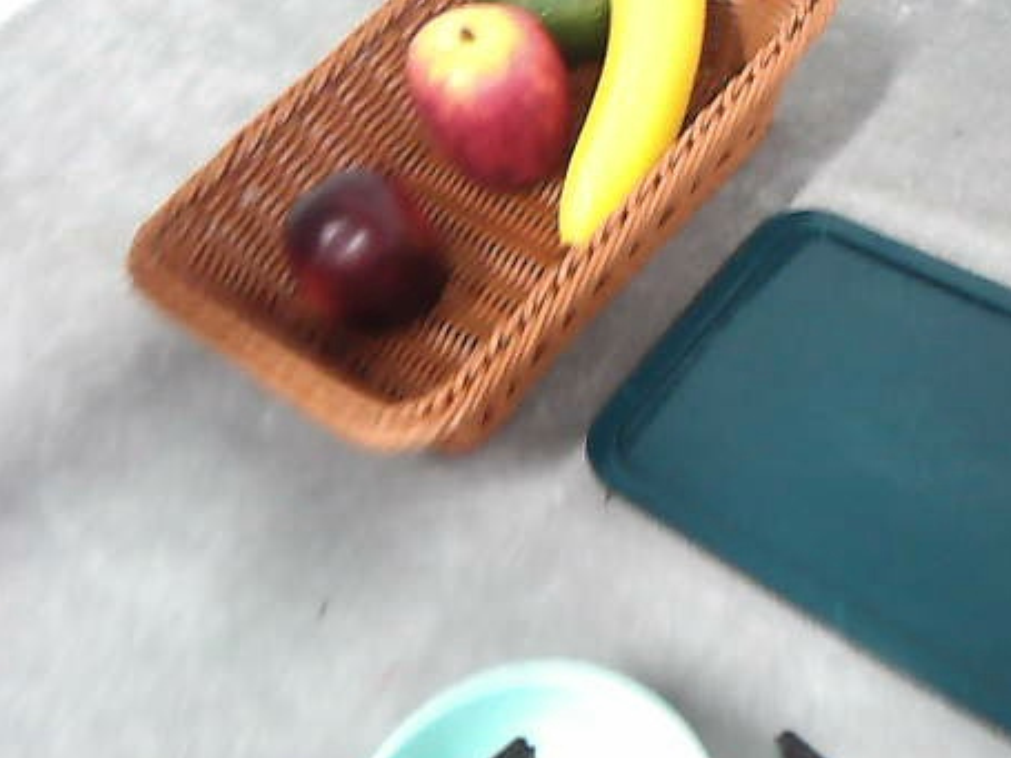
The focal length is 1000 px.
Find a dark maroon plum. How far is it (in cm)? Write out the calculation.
Pixel: (365, 247)
Endpoints: (301, 299), (419, 215)
Apparent span = √((419 - 301)² + (299 - 215)²) = 145 px
Real span ≈ 6.2 cm
Depth = focal length × real span / apparent span = 1000 × 6.2 / 145 = 42.8 cm
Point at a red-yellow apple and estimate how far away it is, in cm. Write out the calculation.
Pixel: (487, 90)
Endpoints: (425, 126), (565, 64)
Apparent span = √((565 - 425)² + (126 - 64)²) = 153 px
Real span ≈ 6.8 cm
Depth = focal length × real span / apparent span = 1000 × 6.8 / 153 = 44.4 cm
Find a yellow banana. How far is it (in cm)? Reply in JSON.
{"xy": [636, 101], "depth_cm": 42.0}
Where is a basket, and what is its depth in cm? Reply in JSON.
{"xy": [254, 276], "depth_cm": 46.4}
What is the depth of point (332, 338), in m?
0.46
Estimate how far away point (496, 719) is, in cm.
32.4
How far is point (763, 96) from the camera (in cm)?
41.5
